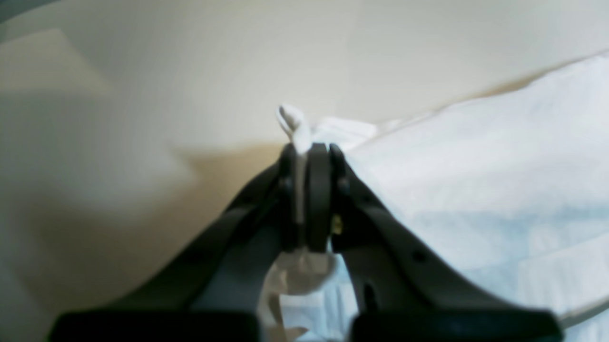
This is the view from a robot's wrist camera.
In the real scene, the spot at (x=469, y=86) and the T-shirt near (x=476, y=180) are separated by 6 centimetres, point to point.
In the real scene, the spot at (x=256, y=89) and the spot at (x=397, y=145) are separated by 11 centimetres, point to point.
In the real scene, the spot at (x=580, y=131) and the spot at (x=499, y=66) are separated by 6 centimetres, point to point.
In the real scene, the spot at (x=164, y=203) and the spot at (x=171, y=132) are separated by 6 centimetres, point to point.
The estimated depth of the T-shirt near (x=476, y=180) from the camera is 14 centimetres.
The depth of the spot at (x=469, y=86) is 16 centimetres.
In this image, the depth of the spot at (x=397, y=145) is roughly 15 centimetres.
